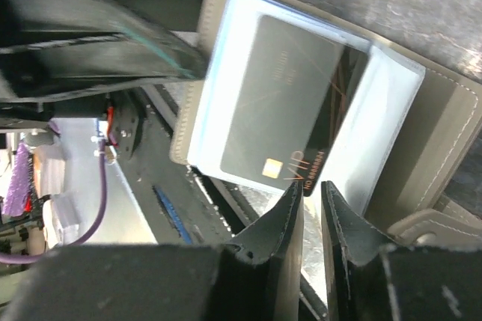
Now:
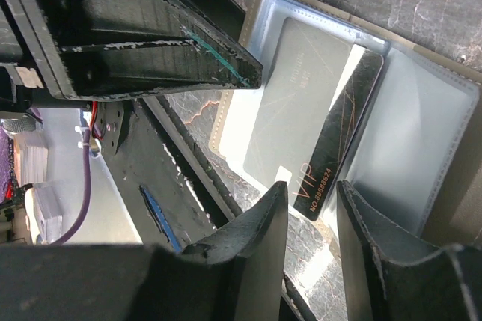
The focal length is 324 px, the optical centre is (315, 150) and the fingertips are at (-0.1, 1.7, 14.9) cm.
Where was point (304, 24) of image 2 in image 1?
[285, 23]
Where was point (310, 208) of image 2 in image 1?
[305, 186]
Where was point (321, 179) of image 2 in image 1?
[314, 162]
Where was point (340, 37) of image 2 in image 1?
[325, 36]
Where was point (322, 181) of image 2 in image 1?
[315, 162]
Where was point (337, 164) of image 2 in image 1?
[328, 147]
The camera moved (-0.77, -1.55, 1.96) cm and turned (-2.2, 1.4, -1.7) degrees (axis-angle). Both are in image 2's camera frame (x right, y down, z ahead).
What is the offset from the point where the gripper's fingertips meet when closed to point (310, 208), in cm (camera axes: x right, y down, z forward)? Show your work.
Match in image 1: (305, 186)
Lens distortion: small
Without the rotation = (305, 186) rotated by (2.2, -1.4, 1.7) degrees = (296, 173)
Parallax in y = 173 - 208 = -35 px
Pixels from centre = 173 - 150 = 23 px
Depth = (focal length * move down - pixels from centre * move ahead) / parallax = (324 * (-1.55) - 23 * 1.96) / (-35) = (-502.2 - 45.08) / (-35) = -547.28 / (-35) = 15.6 cm
Right of the camera = (x - centre x) * depth / focal length = (310 - 315) * 15.6 / 324 = -0.2 cm
Down from the camera = (y - centre y) * depth / focal length = (208 - 150) * 15.6 / 324 = 2.8 cm
From the fingertips = (right, down, depth) - fingertips = (-0.2, 2.8, 15.6) - (-0.1, 1.7, 14.9) = (-0.1, 1.1, 0.7) cm
Would the fingertips close on that exact spot? maybe
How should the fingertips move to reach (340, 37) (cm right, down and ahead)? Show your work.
Match in image 1: (325, 36)
Lens distortion: small
Without the rotation = (325, 36) rotated by (2.2, -1.4, 1.7) degrees = (321, 22)
Parallax in x = 321 - 340 = -19 px
Pixels from centre = 321 - 315 = 6 px
Depth = (focal length * move right - pixels from centre * move ahead) / parallax = (324 * (-0.77) - 6 * 1.96) / (-19) = (-249.48 - 11.76) / (-19) = -261.24 / (-19) = 13.7 cm
Right of the camera = (x - centre x) * depth / focal length = (340 - 315) * 13.7 / 324 = 1.1 cm
Down from the camera = (y - centre y) * depth / focal length = (37 - 150) * 13.7 / 324 = -4.8 cm
From the fingertips = (right, down, depth) - fingertips = (1.1, -4.8, 13.7) - (-0.1, 1.7, 14.9) = (1.2, -6.5, -1.2) cm
Would the fingertips close on that exact spot? no
